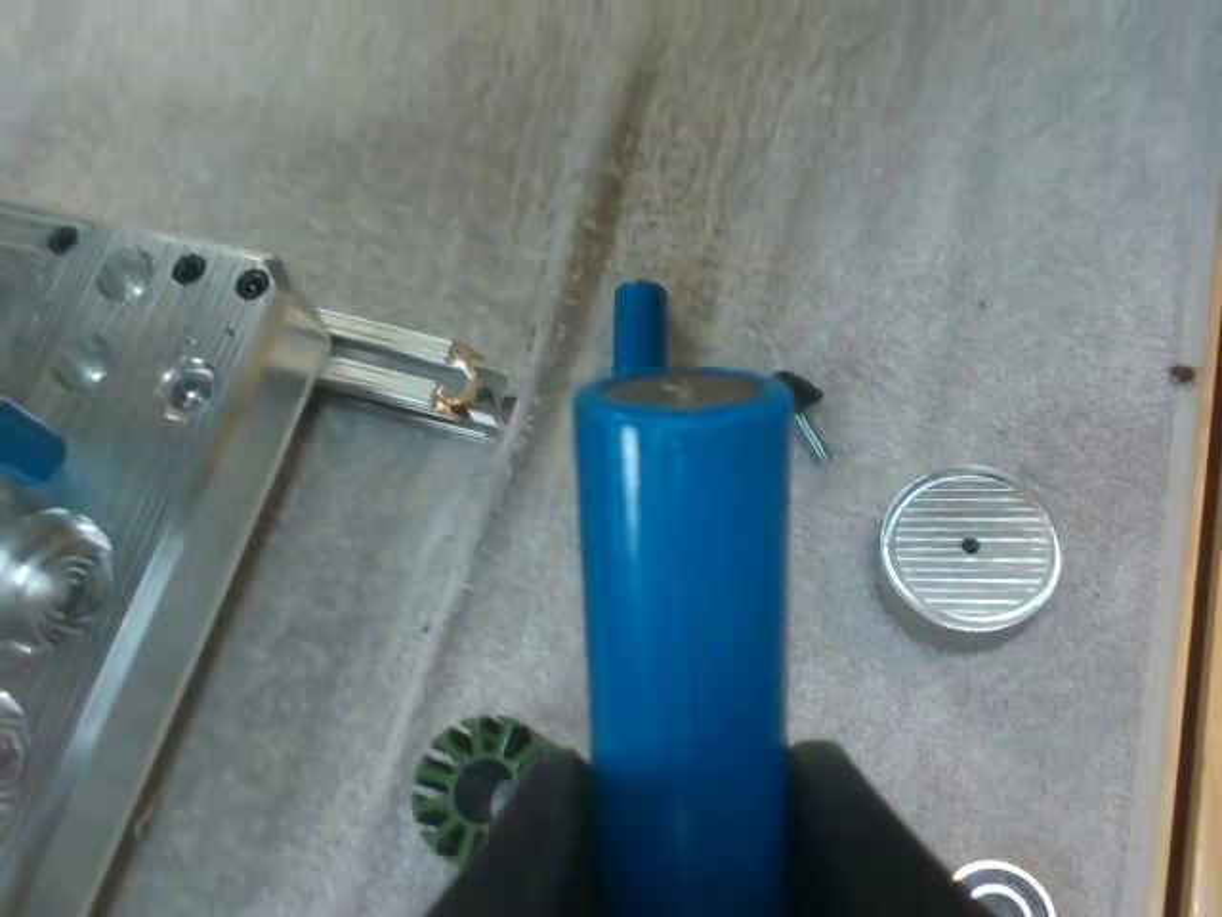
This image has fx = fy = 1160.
- If the photo is trimmed a little at a time from the top, which of the round metal disc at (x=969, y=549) or the machined metal fixture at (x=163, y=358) gets cut off first?
- The machined metal fixture
- Sweeping your gaze up the frame from its lower edge, which would you notice first, the machined metal fixture or the round metal disc?
- The round metal disc
- If the image were flipped left-to-right, on which side of the round metal disc would the blue cylinder at (x=684, y=447) be, right or left?
- Right
- From the camera's view, would pushing the machined metal fixture on its right side make it slide toward the round metal disc?
- No
- A rangefinder aimed at the blue cylinder at (x=684, y=447) accidentally measured the round metal disc instead. Is the resulting reading for the blue cylinder at (x=684, y=447) too high or too low?
- Too high
- Does nudging the blue cylinder at (x=684, y=447) on its left side, as the camera sees it, move it farther or closer, relative to the machined metal fixture?
- Farther
